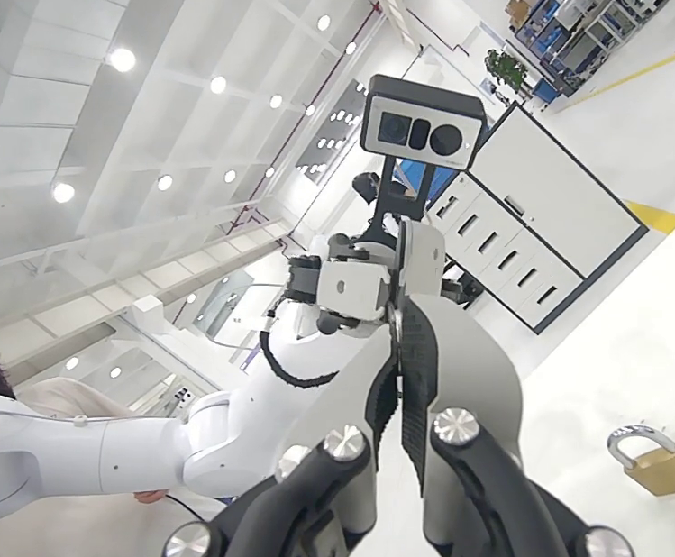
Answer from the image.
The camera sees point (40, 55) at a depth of two thousand nine hundred fifty-two millimetres.
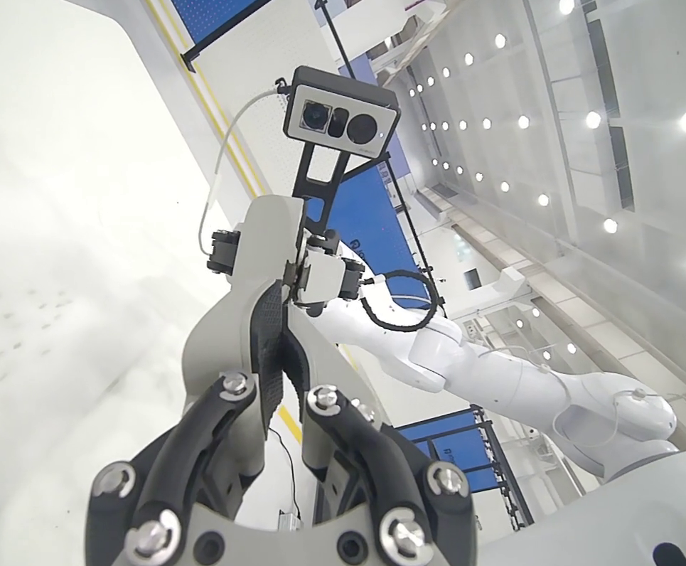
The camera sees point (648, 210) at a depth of four thousand three hundred thirty-two millimetres.
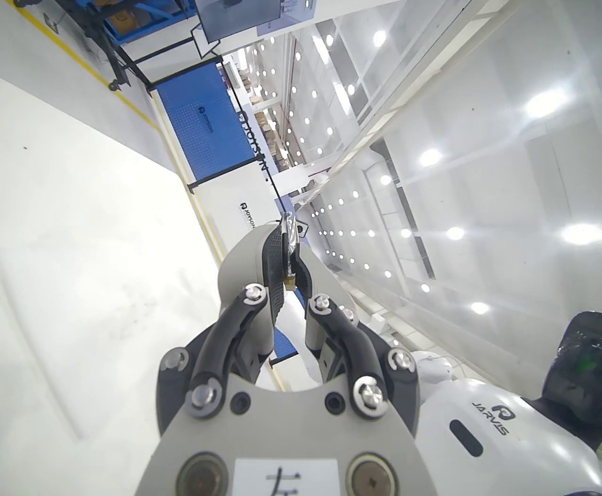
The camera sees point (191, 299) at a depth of five hundred forty-seven millimetres.
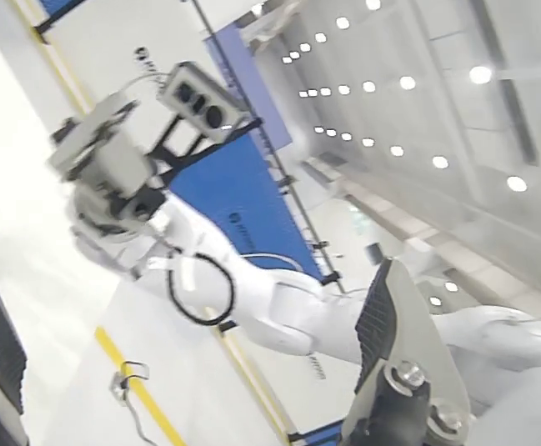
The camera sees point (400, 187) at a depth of seven thousand seventy millimetres.
